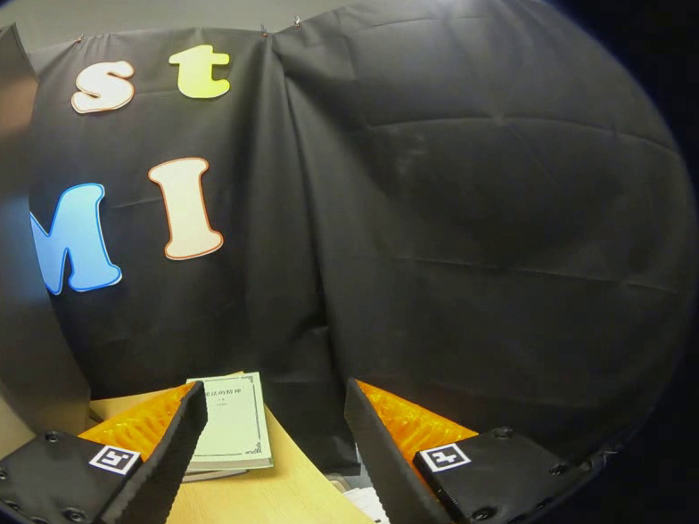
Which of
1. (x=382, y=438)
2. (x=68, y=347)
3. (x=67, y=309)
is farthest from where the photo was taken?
(x=67, y=309)

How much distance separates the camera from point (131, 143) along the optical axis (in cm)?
53.0

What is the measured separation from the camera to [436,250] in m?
0.634

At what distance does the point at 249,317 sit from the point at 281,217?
1.155 feet

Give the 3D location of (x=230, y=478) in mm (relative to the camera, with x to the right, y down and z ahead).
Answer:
(-183, 468, 354)

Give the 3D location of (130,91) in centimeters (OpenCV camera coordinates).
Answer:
(-57.1, -58.0, 49.4)

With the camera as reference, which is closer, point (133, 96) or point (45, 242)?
point (45, 242)

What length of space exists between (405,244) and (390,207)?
107mm

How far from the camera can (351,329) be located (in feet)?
2.428

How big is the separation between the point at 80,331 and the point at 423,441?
2.626 feet

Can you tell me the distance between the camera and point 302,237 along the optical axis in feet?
2.513

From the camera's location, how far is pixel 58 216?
0.402 m

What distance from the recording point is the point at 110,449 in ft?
0.162

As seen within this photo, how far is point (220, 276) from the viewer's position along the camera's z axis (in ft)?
2.409

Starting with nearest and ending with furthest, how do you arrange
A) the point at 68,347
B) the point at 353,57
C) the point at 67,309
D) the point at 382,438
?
the point at 382,438
the point at 68,347
the point at 67,309
the point at 353,57

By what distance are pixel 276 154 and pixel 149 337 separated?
687 mm

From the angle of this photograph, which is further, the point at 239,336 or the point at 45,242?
the point at 239,336

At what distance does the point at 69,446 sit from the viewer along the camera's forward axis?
4.0 cm

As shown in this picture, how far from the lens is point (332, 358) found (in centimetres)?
78.6

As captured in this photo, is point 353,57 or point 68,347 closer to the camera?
point 68,347

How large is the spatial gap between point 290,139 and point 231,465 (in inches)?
34.61

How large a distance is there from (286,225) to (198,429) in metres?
0.698

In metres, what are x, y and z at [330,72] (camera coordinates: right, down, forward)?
(-0.010, -0.626, 0.668)
